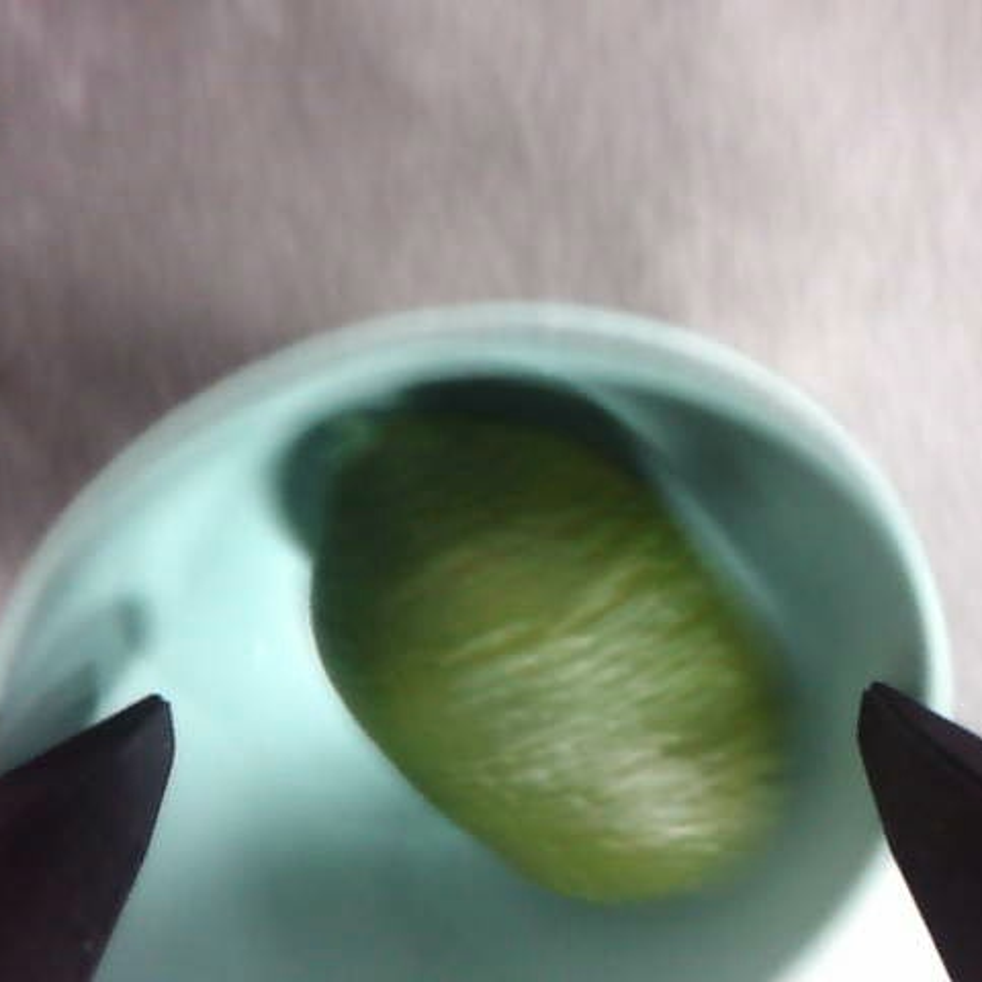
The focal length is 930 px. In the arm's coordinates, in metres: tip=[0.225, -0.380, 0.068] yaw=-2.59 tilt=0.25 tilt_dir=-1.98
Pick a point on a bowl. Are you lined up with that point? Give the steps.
Bowl: pixel (297, 864)
Where the gripper would land: (527, 712)
Error right in the image: about -0.032 m
Error up in the image: about -0.038 m
Image right, in the arm's axes = (cos(yaw), sin(yaw)) = (cos(-2.59), sin(-2.59)) = (-0.852, -0.524)
Image up, in the arm's axes = (-sin(yaw), cos(yaw)) = (0.524, -0.852)
Move = error right * image right + error up * image up = -0.032 * (-0.852, -0.524) + (-0.038) * (0.524, -0.852) = (0.007, 0.049) m
Goal = tip + move = (0.225, -0.380) + (0.007, 0.049) = (0.232, -0.331) m
Distance to move = sqrt(0.007^2 + 0.049^2) = 0.049 m
Lined up (within 0.02 m)? 0.049 >= 0.02, so no
